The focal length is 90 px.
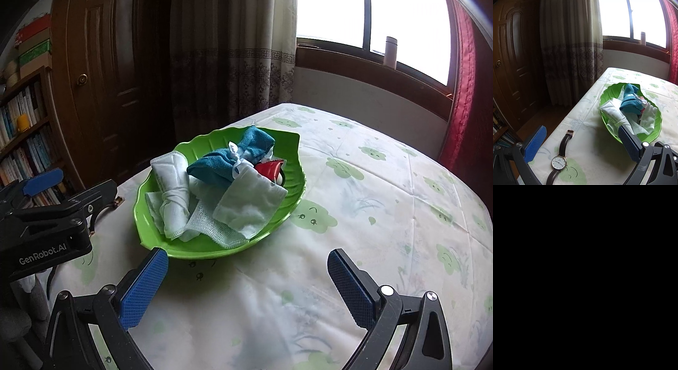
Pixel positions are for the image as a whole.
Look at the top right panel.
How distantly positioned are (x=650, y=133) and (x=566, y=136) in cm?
19.2

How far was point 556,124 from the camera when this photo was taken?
1.03m

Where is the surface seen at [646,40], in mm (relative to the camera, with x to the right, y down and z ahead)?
(714, -632, 709)

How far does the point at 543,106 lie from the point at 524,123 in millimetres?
422

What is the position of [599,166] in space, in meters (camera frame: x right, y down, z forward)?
(0.027, 0.135, 0.119)

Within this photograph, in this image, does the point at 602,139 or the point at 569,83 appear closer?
the point at 602,139

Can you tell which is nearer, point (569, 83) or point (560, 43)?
point (560, 43)

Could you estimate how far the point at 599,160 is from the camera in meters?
0.13

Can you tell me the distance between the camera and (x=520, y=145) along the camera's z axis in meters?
0.06

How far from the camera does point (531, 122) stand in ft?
3.40

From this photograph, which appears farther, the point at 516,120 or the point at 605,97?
the point at 516,120

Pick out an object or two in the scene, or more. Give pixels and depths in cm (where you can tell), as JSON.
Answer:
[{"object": "brown-strapped wristwatch", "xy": [559, 161], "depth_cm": 12.6}, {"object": "green leaf-shaped tray", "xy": [605, 93], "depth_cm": 25.0}, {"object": "wooden door", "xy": [511, 57]}, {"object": "rolled white cloth", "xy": [612, 112], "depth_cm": 17.1}]

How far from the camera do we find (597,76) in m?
1.00

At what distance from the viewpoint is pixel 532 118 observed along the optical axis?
1096mm

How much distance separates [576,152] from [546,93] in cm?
130.2

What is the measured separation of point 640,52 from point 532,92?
1.43 metres

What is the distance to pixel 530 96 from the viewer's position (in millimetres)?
1048

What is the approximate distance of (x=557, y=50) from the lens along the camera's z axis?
0.90 meters
